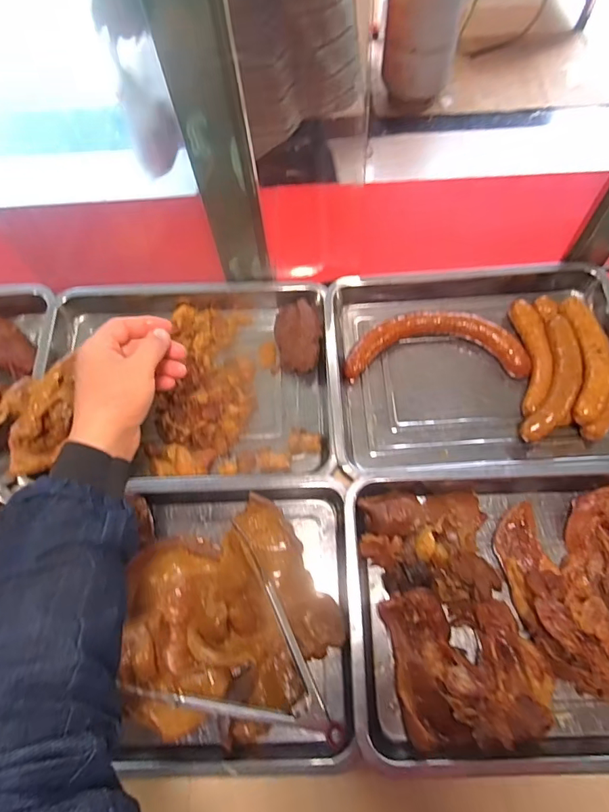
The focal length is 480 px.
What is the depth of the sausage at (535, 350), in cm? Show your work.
Opposite edges: (520, 299), (535, 410)
Real size ~ 14.6 cm
Size in pixels = sqrt((535 - 520)**2 + (410 - 299)**2) = 112 px
Distance from the camera = focal length * real size / size in pixels = 480 * 14.6 / 112 = 62.6 cm
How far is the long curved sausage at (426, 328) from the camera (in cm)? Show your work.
Opposite edges: (344, 359), (529, 356)
Real size ~ 24.5 cm
Size in pixels = sqrt((529 - 344)**2 + (359 - 356)**2) = 185 px
Distance from the camera = focal length * real size / size in pixels = 480 * 24.5 / 185 = 63.6 cm
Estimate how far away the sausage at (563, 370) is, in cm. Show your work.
Opposite edges: (555, 301), (524, 442)
Real size ~ 17.8 cm
Size in pixels = sqrt((555 - 524)**2 + (442 - 301)**2) = 144 px
Distance from the camera = focal length * real size / size in pixels = 480 * 17.8 / 144 = 59.3 cm
